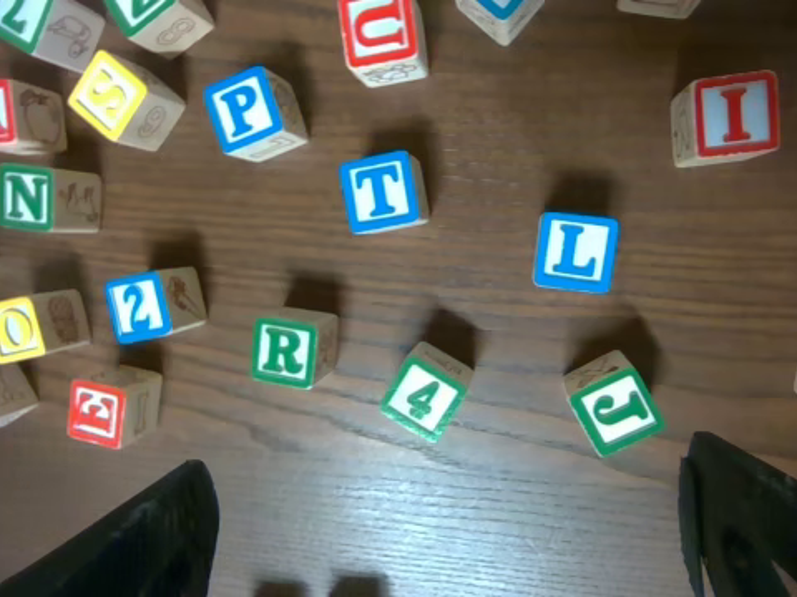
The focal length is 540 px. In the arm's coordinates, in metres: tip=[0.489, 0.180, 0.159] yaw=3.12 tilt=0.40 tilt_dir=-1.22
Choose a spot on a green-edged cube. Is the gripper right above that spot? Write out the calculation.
Green-edged cube: pixel (429, 390)
Where the gripper would land: (486, 349)
Gap right in the picture ~ -0.023 m
Gap up in the picture ~ -0.014 m
Picture right, in the arm's axes = (cos(yaw), sin(yaw)) = (cos(3.12), sin(3.12)) = (-1.000, 0.022)
Picture up, in the arm's axes = (-sin(yaw), cos(yaw)) = (-0.022, -1.000)
Move = gap right * picture right + gap up * picture up = -0.023 * (-1.000, 0.022) + (-0.014) * (-0.022, -1.000) = (0.023, 0.013) m
Goal = tip + move = (0.489, 0.180) + (0.023, 0.013) = (0.512, 0.193) m
Length of the move = sqrt(0.023**2 + 0.013**2) = 0.026 m
Lined up (within 0.02 m)? 0.026 >= 0.02, so no
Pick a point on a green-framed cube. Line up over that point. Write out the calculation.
Green-framed cube: pixel (296, 332)
Where the gripper would land: (486, 349)
Gap right in the picture ~ -0.082 m
Gap up in the picture ~ 0.009 m
Picture right, in the arm's axes = (cos(yaw), sin(yaw)) = (cos(3.12), sin(3.12)) = (-1.000, 0.022)
Picture up, in the arm's axes = (-sin(yaw), cos(yaw)) = (-0.022, -1.000)
Move = gap right * picture right + gap up * picture up = -0.082 * (-1.000, 0.022) + 0.009 * (-0.022, -1.000) = (0.082, -0.011) m
Goal = tip + move = (0.489, 0.180) + (0.082, -0.011) = (0.571, 0.169) m
Length of the move = sqrt(0.082**2 + (-0.011)**2) = 0.083 m
Lined up before the move (within 0.02 m)? 0.083 >= 0.02, so no
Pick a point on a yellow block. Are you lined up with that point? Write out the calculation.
Yellow block: pixel (9, 315)
Where the gripper would land: (486, 349)
Gap right in the picture ~ -0.229 m
Gap up in the picture ~ 0.013 m
Picture right, in the arm's axes = (cos(yaw), sin(yaw)) = (cos(3.12), sin(3.12)) = (-1.000, 0.022)
Picture up, in the arm's axes = (-sin(yaw), cos(yaw)) = (-0.022, -1.000)
Move = gap right * picture right + gap up * picture up = -0.229 * (-1.000, 0.022) + 0.013 * (-0.022, -1.000) = (0.229, -0.018) m
Goal = tip + move = (0.489, 0.180) + (0.229, -0.018) = (0.718, 0.162) m
Length of the move = sqrt(0.229**2 + (-0.018)**2) = 0.230 m
Lined up (within 0.02 m)? 0.230 >= 0.02, so no
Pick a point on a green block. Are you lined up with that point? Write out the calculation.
Green block: pixel (27, 181)
Where the gripper would land: (486, 349)
Gap right in the picture ~ -0.214 m
Gap up in the picture ~ 0.077 m
Picture right, in the arm's axes = (cos(yaw), sin(yaw)) = (cos(3.12), sin(3.12)) = (-1.000, 0.022)
Picture up, in the arm's axes = (-sin(yaw), cos(yaw)) = (-0.022, -1.000)
Move = gap right * picture right + gap up * picture up = -0.214 * (-1.000, 0.022) + 0.077 * (-0.022, -1.000) = (0.212, -0.082) m
Goal = tip + move = (0.489, 0.180) + (0.212, -0.082) = (0.701, 0.098) m
Length of the move = sqrt(0.212**2 + (-0.082)**2) = 0.227 m
Lined up (within 0.02 m)? 0.227 >= 0.02, so no
